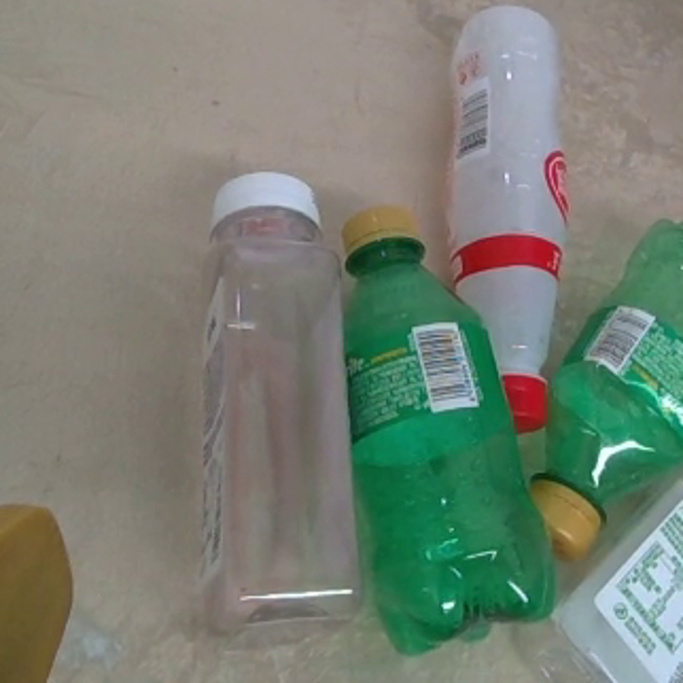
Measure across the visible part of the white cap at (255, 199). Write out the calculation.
True size ≈ 3.6 cm
Edges: (214, 200), (312, 198)
Size in pixels = √((312 − 214)² + (200 − 198)²) = 98 px
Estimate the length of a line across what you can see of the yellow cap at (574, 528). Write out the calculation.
True size ≈ 2.7 cm
Edges: (556, 483), (586, 555)
Size in pixels = √((586 − 556)² + (555 − 483)²) = 78 px
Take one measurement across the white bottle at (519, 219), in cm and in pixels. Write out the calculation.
True size ≈ 5.0 cm
Edges: (450, 219), (565, 219)
Size in pixels = 565 − 450 = 115 px
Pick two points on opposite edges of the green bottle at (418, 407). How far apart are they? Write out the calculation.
True size ≈ 15.8 cm
Edges: (370, 211), (476, 637)
Size in pixels = √((476 − 370)² + (637 − 211)²) = 439 px
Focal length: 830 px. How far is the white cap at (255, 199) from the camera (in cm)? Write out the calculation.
Depth = focal length × true size ÷ size in pixels = 830 × 3.6 ÷ 98 = 30.5 cm
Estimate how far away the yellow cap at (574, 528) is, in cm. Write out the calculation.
Depth = focal length × true size ÷ size in pixels = 830 × 2.7 ÷ 78 = 28.7 cm
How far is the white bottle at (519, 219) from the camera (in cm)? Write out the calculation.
Depth = focal length × true size ÷ size in pixels = 830 × 5.0 ÷ 115 = 36.1 cm
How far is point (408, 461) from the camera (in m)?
0.271
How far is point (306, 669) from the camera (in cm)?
27.0
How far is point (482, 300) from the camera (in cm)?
34.4
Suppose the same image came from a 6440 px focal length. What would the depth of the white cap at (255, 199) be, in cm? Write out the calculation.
Depth = focal length × true size ÷ size in pixels = 6440 × 3.6 ÷ 98 = 236.6 cm
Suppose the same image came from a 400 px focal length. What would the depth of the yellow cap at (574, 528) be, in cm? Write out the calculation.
Depth = focal length × true size ÷ size in pixels = 400 × 2.7 ÷ 78 = 13.8 cm
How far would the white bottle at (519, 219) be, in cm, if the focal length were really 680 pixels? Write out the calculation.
Depth = focal length × true size ÷ size in pixels = 680 × 5.0 ÷ 115 = 29.6 cm
